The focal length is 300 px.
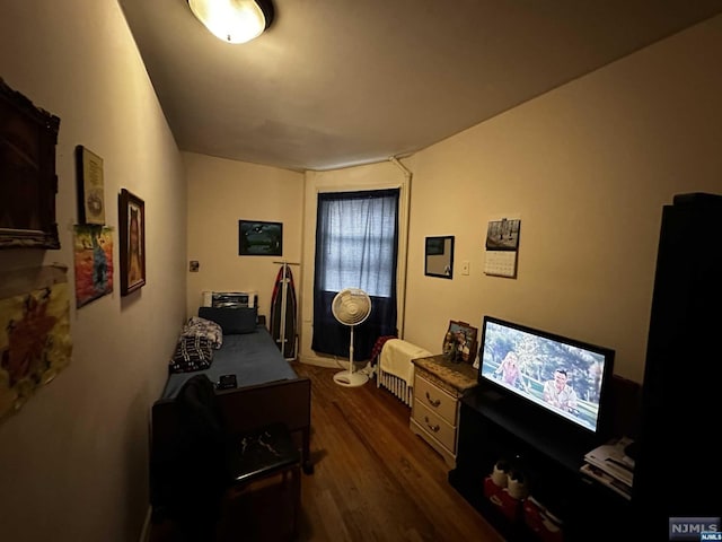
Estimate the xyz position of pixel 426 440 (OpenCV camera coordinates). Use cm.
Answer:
(51, 131, 234)

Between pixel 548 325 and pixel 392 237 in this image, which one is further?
pixel 392 237

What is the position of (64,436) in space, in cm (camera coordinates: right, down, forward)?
(-77, 43, 79)

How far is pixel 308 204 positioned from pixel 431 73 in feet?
7.66

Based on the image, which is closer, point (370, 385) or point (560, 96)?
point (560, 96)

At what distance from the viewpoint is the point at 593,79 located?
1.64m

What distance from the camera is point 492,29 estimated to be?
1.39 metres

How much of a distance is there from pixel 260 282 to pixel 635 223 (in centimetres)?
354

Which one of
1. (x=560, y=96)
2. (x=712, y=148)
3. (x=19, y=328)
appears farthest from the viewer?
(x=560, y=96)

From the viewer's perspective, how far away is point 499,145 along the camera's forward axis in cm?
219

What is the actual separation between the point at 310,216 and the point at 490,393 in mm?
2752

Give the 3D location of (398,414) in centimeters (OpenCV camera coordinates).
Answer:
(34, 129, 274)

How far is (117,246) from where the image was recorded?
123 cm

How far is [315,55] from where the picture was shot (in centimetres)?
161

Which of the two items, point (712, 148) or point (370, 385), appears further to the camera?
point (370, 385)

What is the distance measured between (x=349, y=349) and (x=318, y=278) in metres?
0.92

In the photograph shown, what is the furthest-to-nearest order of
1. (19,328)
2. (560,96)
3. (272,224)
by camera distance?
(272,224), (560,96), (19,328)

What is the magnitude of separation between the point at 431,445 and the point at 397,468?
354 millimetres

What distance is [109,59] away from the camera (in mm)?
1098

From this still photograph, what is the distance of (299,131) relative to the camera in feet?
8.63

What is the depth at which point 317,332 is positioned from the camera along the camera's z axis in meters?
3.76

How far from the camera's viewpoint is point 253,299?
3719 mm

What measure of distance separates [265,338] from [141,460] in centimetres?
169
